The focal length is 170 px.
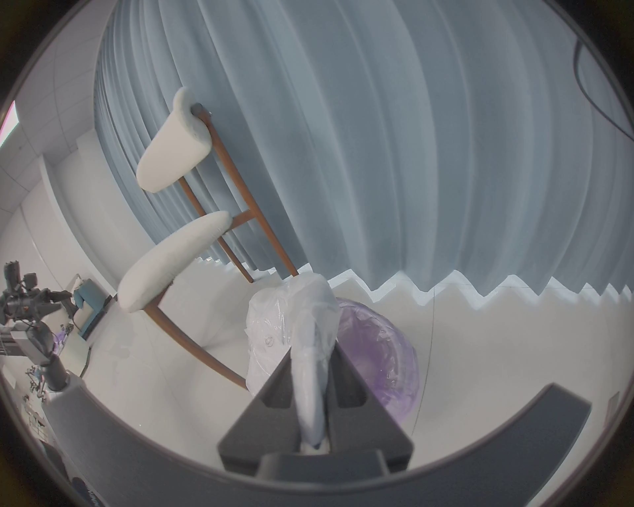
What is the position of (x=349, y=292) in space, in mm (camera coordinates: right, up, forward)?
(123, -146, 619)

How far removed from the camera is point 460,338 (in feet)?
1.15

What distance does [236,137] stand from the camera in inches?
17.43

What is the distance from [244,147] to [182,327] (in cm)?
98.9

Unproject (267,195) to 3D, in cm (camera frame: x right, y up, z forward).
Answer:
(-16.9, 19.6, 56.1)

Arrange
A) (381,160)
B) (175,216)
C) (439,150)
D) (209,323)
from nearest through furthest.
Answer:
(439,150), (381,160), (209,323), (175,216)

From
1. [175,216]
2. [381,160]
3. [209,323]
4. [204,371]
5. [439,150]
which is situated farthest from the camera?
[175,216]

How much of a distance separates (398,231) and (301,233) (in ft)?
0.97

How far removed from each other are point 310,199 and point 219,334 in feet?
2.30

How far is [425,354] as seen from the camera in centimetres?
36.7

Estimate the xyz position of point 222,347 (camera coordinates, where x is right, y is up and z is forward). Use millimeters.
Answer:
(-403, -403, 617)

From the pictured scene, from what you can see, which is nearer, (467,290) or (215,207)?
(467,290)

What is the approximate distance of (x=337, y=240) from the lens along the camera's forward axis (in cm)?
58.9

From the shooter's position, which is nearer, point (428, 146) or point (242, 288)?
point (428, 146)

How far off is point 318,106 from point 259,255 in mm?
656

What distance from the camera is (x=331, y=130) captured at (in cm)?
30.0

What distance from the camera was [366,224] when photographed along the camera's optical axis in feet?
1.35

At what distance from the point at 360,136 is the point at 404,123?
9.2cm

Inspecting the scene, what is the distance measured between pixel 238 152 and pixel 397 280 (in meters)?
0.68

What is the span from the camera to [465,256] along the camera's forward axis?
415mm

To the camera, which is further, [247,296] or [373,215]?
[247,296]

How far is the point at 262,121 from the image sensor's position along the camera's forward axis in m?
0.35

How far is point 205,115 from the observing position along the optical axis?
28.6cm
